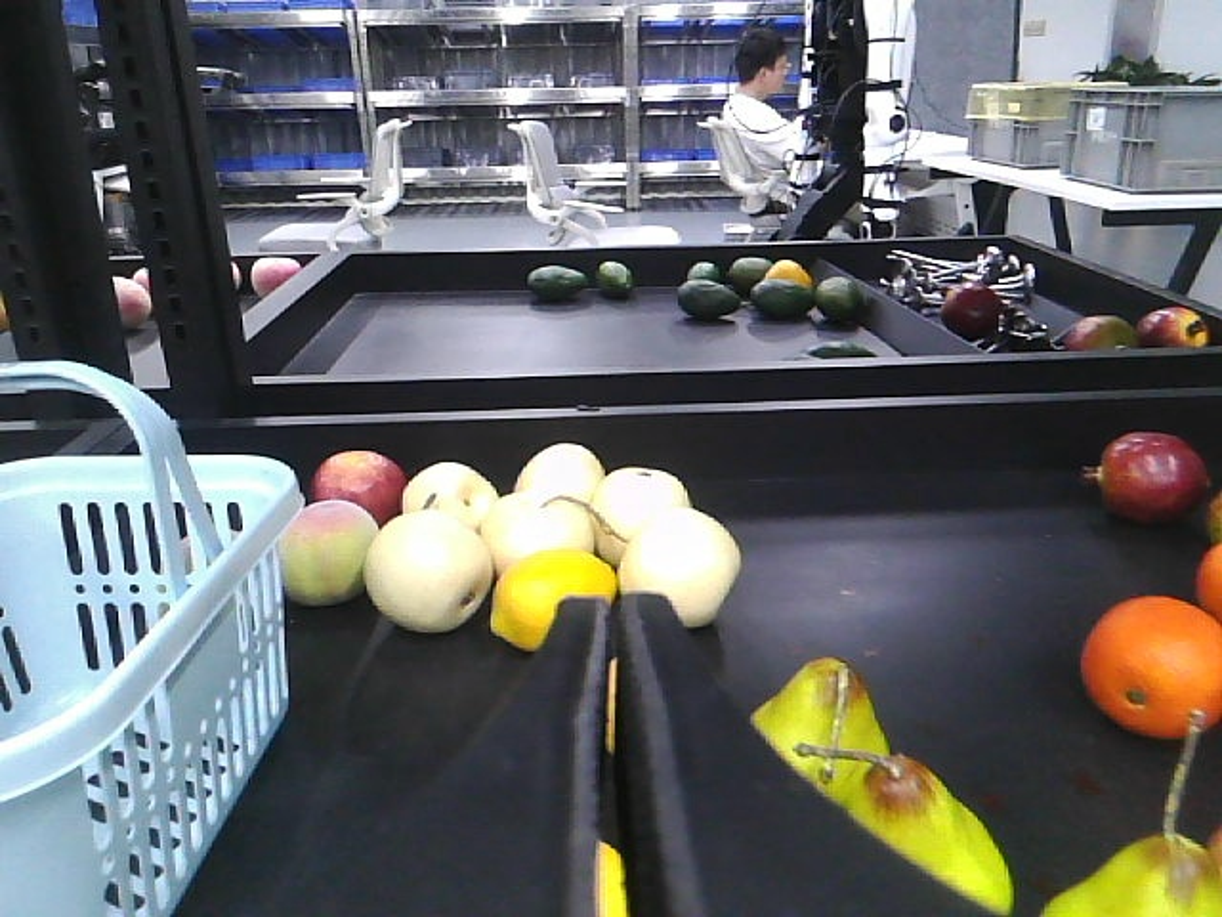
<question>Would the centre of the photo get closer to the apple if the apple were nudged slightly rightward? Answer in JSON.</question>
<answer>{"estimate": "yes"}</answer>
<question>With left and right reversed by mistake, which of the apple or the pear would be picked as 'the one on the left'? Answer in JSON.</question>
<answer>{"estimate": "the pear"}</answer>
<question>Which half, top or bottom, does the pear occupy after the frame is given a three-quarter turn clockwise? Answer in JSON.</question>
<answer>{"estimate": "top"}</answer>
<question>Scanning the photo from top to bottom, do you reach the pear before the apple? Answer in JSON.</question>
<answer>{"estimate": "no"}</answer>
